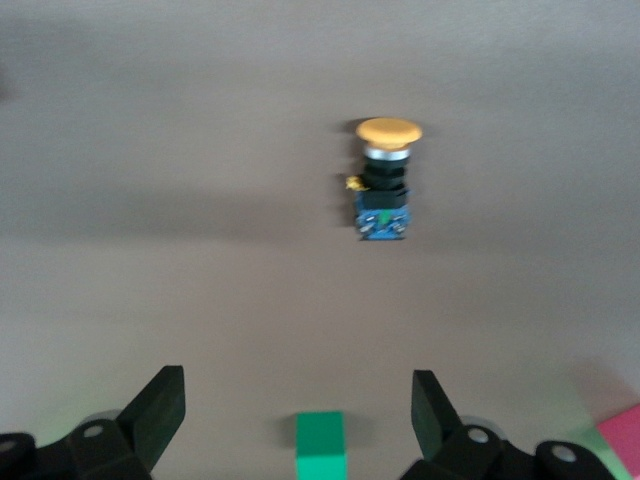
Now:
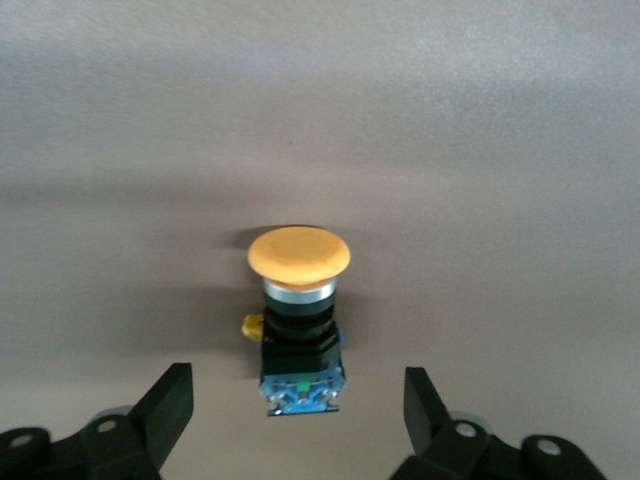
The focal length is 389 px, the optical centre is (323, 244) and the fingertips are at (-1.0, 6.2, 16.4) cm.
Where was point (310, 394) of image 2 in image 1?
[387, 226]
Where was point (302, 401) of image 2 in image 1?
[381, 231]
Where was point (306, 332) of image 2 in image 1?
[388, 181]
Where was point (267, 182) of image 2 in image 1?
[371, 86]
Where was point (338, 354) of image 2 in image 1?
[407, 201]
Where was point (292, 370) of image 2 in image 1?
[378, 206]
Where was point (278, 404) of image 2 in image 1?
[366, 233]
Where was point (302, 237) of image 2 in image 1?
[389, 122]
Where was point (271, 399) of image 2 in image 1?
[362, 230]
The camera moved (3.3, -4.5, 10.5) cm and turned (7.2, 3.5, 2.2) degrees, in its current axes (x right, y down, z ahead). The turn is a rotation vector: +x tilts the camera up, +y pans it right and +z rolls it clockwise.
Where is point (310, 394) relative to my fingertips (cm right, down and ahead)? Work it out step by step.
Same point in image 1: (387, 226)
Lens distortion: small
Without the rotation = (387, 226) rotated by (-7.2, -3.5, -2.2) degrees = (363, 273)
Shift in y = 273 - 394 = -121 px
Pixels from centre = 273 - 244 = 29 px
Depth = (focal length × move down - pixels from centre × move ahead) / shift = (389 × (-4.5) - 29 × 10.5) / (-121) = (-1750.5 - 304.5) / (-121) = -2055 / (-121) = 17.0 cm
Right of the camera = (x - centre x) × depth / focal length = (310 - 323) × 17.0 / 389 = -0.6 cm
Down from the camera = (y - centre y) × depth / focal length = (394 - 244) × 17.0 / 389 = 6.6 cm
From the fingertips = (right, down, depth) - fingertips = (-0.6, 6.6, 17.0) - (-1.0, 6.2, 16.4) = (0.4, 0.4, 0.6) cm
Would closing now pinch that exact spot? yes
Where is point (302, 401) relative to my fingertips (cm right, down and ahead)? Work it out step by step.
Same point in image 1: (381, 231)
Lens distortion: small
Without the rotation = (381, 231) rotated by (-7.2, -3.5, -2.2) degrees = (357, 278)
Shift in y = 278 - 401 = -123 px
Pixels from centre = 278 - 244 = 34 px
Depth = (focal length × move down - pixels from centre × move ahead) / shift = (389 × (-4.5) - 34 × 10.5) / (-123) = (-1750.5 - 357) / (-123) = -2107.5 / (-123) = 17.1 cm
Right of the camera = (x - centre x) × depth / focal length = (302 - 323) × 17.1 / 389 = -0.9 cm
Down from the camera = (y - centre y) × depth / focal length = (401 - 244) × 17.1 / 389 = 6.9 cm
From the fingertips = (right, down, depth) - fingertips = (-0.9, 6.9, 17.1) - (-1.0, 6.2, 16.4) = (0.1, 0.7, 0.7) cm
Would closing now pinch that exact spot? maybe
